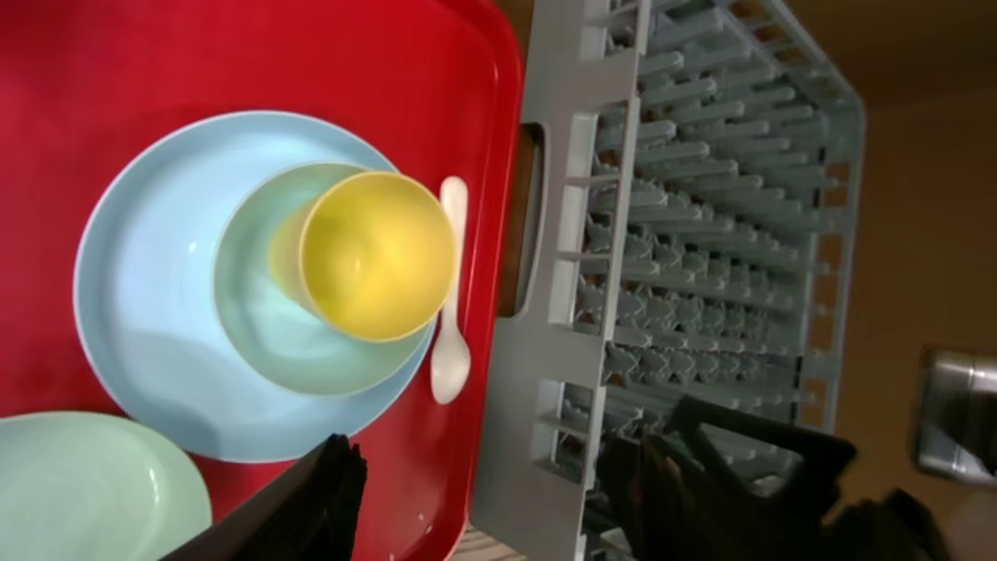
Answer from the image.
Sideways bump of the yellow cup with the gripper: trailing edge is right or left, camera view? right
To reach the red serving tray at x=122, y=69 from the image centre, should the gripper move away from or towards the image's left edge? towards
